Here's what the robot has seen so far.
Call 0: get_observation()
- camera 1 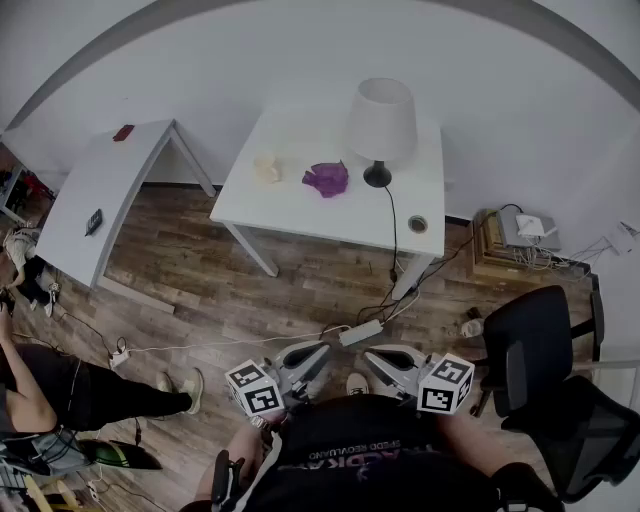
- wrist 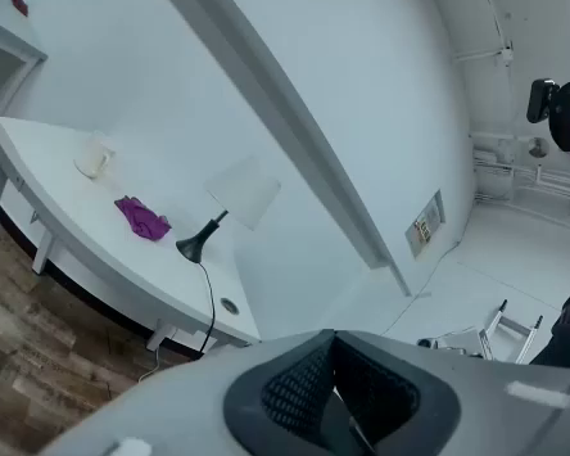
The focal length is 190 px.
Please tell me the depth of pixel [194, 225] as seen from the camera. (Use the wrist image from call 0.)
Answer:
Roughly 87.4 cm
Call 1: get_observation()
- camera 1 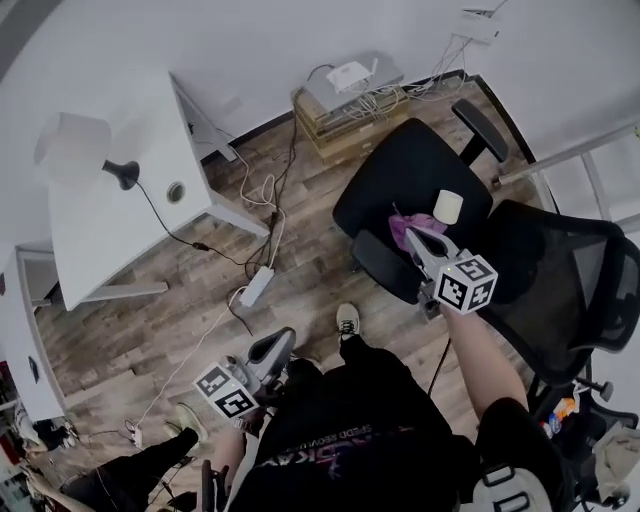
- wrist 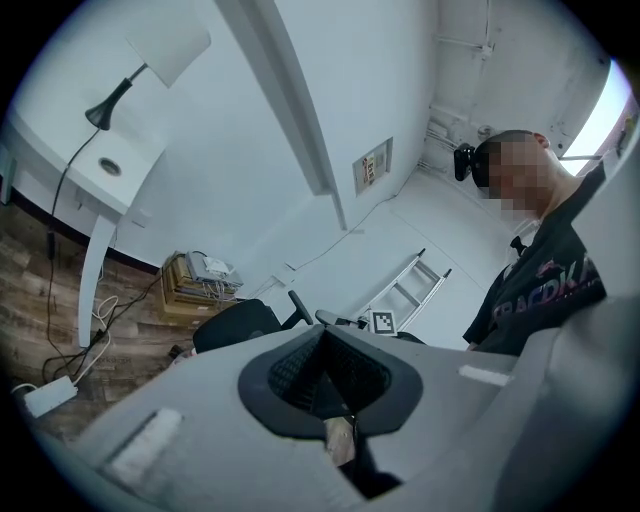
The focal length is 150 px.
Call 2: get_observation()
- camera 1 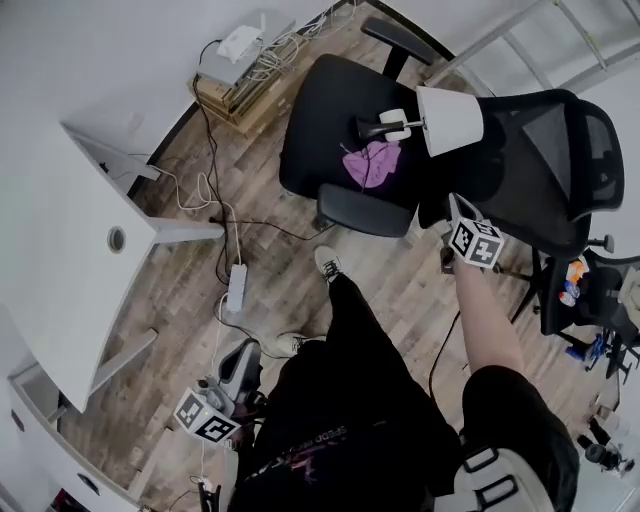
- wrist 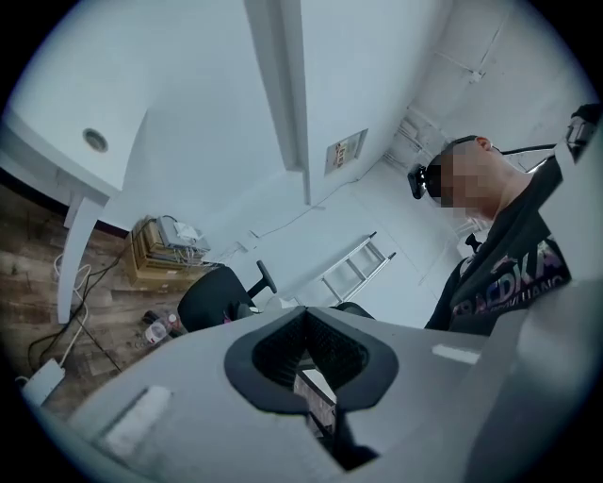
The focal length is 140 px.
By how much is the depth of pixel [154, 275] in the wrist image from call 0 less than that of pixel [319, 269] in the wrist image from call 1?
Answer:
134.4 cm
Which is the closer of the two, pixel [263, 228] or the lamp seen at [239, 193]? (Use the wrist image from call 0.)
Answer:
The lamp seen at [239, 193]
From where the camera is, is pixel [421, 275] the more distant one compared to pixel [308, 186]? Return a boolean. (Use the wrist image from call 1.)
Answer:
True
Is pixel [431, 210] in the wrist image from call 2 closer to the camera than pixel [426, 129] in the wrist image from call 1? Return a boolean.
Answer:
False
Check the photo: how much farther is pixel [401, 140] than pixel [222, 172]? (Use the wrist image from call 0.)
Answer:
Roughly 42.8 cm
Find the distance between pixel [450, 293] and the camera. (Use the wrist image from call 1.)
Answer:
Roughly 133.3 cm
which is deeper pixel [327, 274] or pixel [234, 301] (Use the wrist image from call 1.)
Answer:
Pixel [327, 274]
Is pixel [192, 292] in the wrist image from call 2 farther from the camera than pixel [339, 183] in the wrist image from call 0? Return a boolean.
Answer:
False
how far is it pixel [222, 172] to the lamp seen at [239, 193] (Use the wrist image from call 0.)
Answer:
Roughly 8.6 cm
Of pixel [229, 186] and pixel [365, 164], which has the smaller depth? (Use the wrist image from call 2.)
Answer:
Pixel [229, 186]
